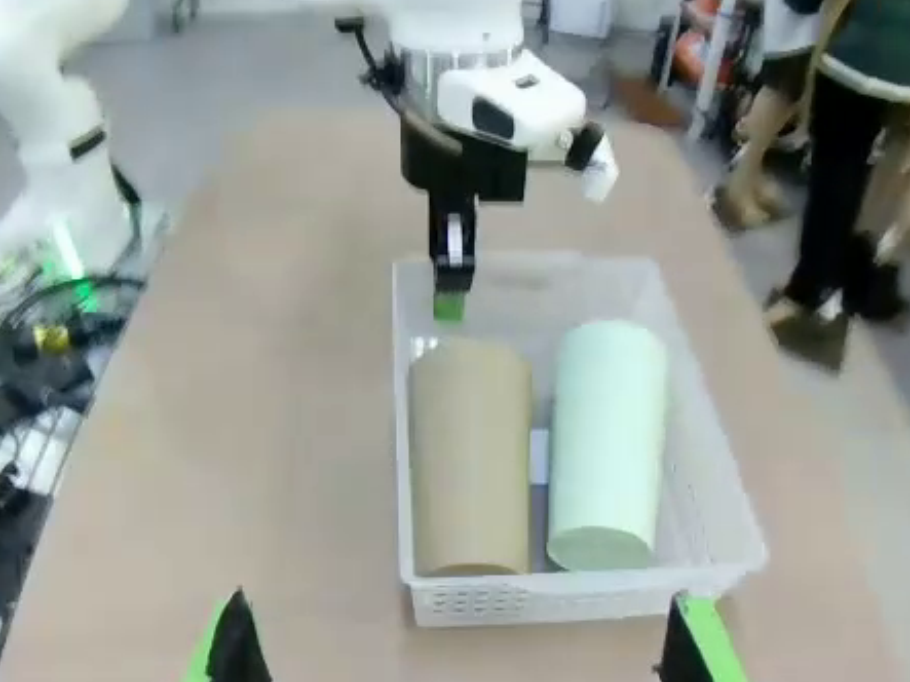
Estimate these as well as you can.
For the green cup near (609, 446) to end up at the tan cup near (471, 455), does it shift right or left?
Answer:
left
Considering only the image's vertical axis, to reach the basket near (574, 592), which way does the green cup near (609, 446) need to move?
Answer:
down
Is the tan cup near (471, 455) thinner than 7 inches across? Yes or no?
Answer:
yes
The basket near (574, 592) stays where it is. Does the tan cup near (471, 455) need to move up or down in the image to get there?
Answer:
down
